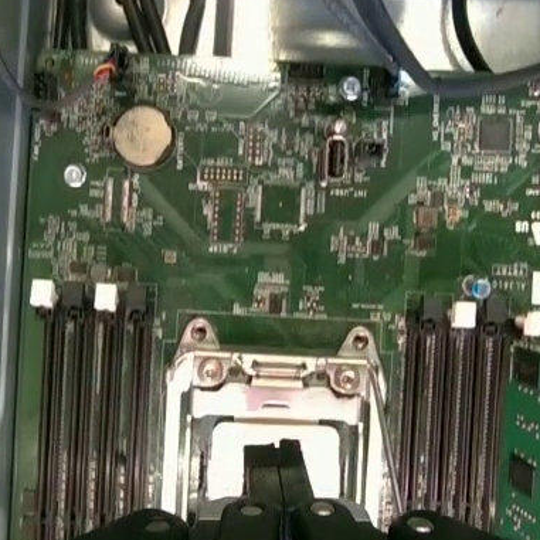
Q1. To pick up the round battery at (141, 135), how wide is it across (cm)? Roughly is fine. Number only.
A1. 2

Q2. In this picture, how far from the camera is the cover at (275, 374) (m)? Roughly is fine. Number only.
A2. 0.19

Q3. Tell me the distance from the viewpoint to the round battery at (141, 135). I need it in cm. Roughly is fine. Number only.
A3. 19

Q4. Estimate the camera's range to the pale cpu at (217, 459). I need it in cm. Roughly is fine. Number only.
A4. 19

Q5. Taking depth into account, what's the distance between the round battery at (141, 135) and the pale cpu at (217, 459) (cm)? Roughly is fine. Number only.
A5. 11

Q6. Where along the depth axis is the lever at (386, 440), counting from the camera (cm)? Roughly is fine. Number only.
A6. 19

